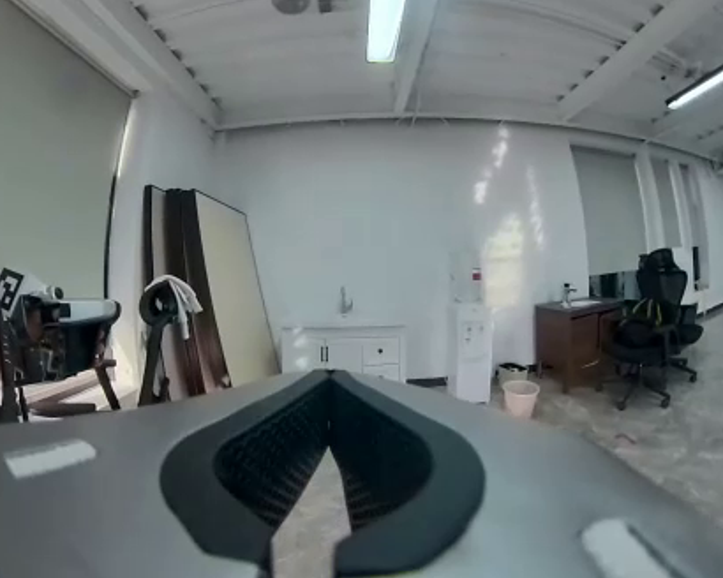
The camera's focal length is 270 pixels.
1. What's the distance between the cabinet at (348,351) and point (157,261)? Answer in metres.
1.61 metres
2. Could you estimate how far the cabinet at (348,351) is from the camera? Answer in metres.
2.19 metres
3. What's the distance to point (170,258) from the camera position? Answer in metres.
1.64 metres
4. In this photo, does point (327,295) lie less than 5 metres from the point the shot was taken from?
yep
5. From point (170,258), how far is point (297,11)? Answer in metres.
1.81 metres
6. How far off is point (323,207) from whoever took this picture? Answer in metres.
2.55 metres
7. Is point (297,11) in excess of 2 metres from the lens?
nope
